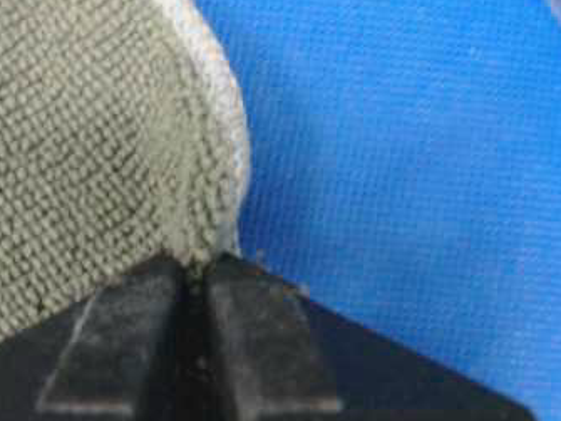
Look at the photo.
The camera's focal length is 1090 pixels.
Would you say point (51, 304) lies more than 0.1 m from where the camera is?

Yes.

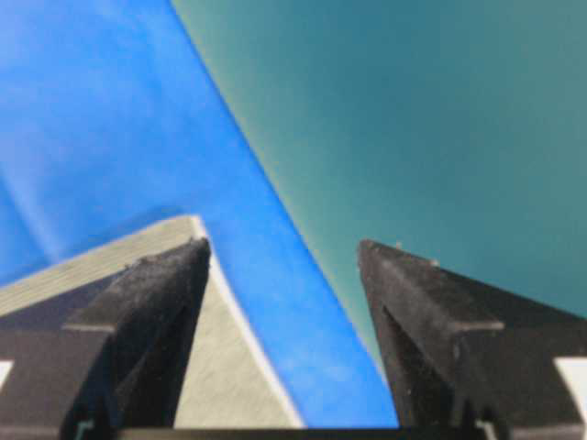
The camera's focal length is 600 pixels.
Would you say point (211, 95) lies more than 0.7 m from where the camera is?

No.

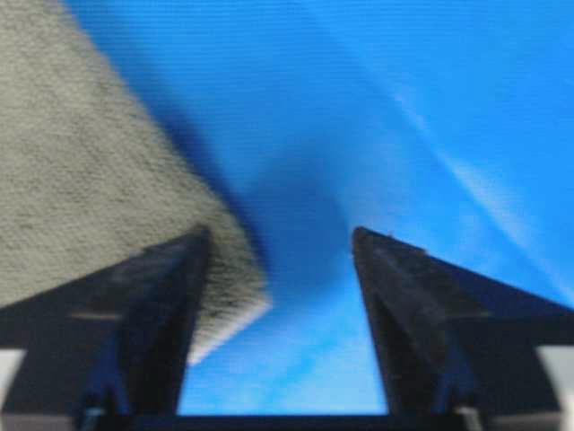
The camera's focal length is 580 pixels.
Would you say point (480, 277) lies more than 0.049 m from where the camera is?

Yes.

